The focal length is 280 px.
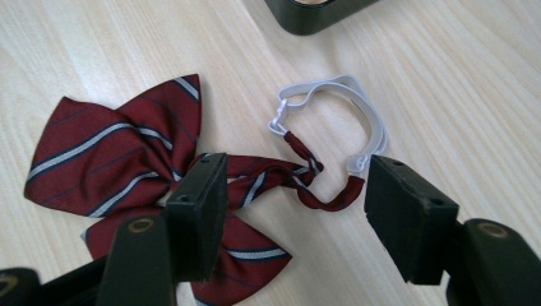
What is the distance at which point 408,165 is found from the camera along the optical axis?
0.557 ft

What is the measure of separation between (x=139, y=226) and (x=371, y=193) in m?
0.075

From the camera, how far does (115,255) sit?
0.056m

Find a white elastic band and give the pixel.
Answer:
(357, 103)

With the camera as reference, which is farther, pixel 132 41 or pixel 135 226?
pixel 132 41

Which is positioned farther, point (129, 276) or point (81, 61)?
point (81, 61)

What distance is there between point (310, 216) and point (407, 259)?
0.088m

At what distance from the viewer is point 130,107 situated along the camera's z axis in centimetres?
16.1

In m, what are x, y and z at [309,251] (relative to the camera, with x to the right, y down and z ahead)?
(0.023, 0.057, 0.160)

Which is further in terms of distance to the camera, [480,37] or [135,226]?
[480,37]

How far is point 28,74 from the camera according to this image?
166 millimetres

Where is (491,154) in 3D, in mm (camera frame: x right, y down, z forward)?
(140, 1, 173)

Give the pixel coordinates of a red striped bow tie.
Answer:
[109, 158]

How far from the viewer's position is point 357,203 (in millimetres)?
165

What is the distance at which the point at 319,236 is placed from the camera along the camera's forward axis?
0.162 m

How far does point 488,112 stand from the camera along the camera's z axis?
0.177m

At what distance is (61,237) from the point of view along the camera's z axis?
15.5cm

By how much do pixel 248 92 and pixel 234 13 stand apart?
2.10 inches

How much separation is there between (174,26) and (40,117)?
9.7 centimetres
